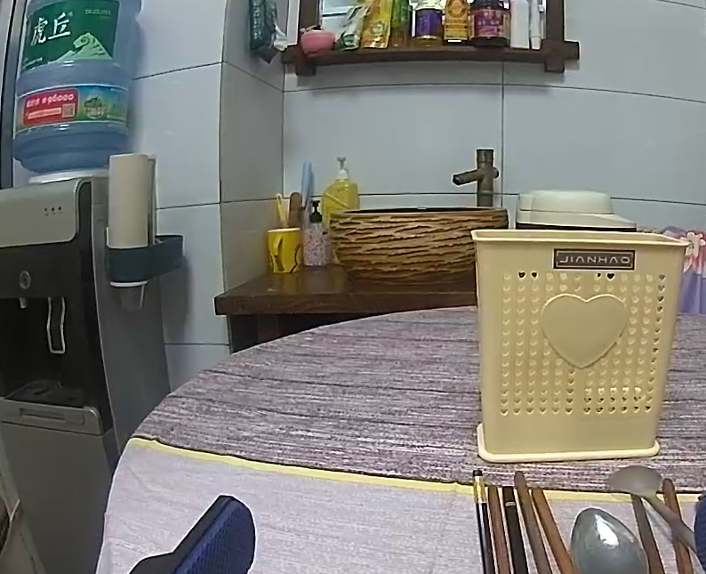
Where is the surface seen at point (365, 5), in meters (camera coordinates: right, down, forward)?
(-0.001, -0.729, 1.291)

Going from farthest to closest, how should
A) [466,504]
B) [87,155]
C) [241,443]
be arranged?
1. [87,155]
2. [241,443]
3. [466,504]

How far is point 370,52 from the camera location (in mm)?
1295

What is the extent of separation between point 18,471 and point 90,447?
0.263 m

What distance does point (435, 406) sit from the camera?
45.7cm

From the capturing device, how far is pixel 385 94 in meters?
1.397

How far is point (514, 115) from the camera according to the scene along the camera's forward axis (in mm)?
1341

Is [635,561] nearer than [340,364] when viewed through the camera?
Yes

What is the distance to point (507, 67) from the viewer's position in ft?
4.339

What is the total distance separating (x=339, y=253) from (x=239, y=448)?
766mm

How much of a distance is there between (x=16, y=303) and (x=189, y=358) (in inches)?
16.37

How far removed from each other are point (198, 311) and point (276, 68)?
66.5cm

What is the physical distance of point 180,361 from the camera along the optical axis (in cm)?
118.7

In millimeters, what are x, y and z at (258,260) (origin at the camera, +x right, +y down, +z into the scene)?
(-231, -66, 1312)

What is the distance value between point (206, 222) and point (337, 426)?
0.789 metres

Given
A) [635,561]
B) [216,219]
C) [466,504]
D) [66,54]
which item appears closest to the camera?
[635,561]

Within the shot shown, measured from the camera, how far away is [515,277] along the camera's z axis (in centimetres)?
32.5

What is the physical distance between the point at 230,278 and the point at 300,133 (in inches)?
19.88

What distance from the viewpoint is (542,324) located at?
327 millimetres

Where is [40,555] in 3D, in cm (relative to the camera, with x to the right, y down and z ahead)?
(-78.3, 58.7, 102.8)

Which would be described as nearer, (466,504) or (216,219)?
(466,504)

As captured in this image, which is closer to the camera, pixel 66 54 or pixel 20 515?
pixel 66 54

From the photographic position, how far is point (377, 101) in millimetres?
1404
